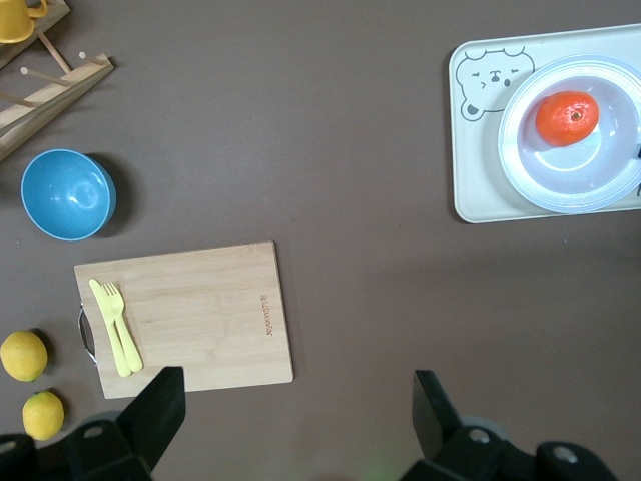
The camera is separated from pixel <376, 28> by 22 inches.
Going straight from pixel <483, 220> to pixel <376, 28> covers 13 inches.
Pixel <489, 333> lies at roughly 25 inches from the camera.
